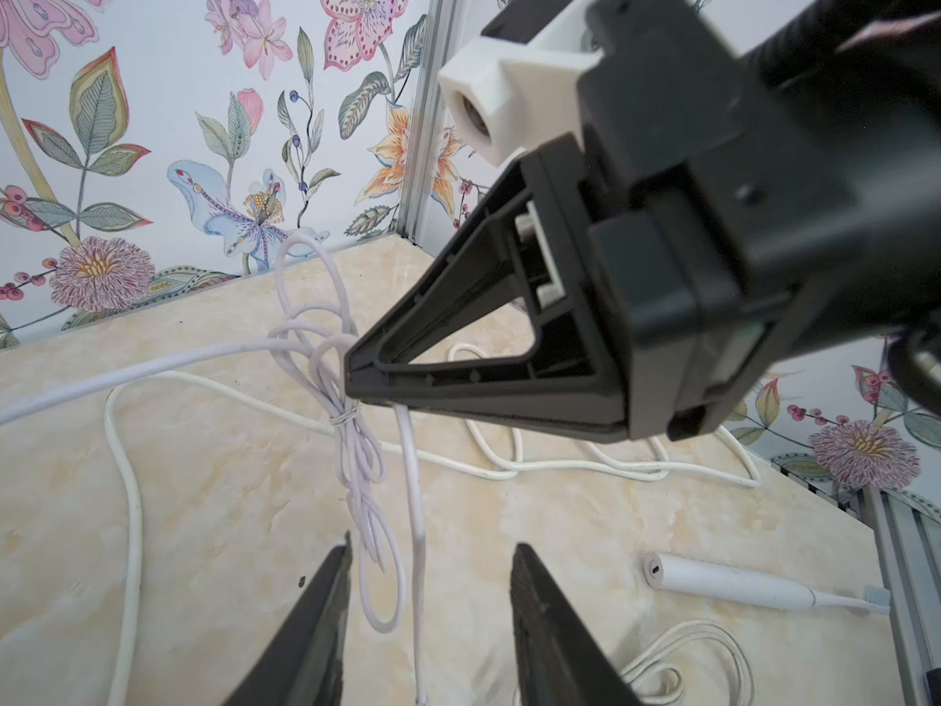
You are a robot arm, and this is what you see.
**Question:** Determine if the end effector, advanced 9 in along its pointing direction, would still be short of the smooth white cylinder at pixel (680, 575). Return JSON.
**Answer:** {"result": false}

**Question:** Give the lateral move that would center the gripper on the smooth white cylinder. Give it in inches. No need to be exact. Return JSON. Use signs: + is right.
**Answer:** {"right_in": 8}

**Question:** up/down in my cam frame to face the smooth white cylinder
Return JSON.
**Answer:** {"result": "down"}

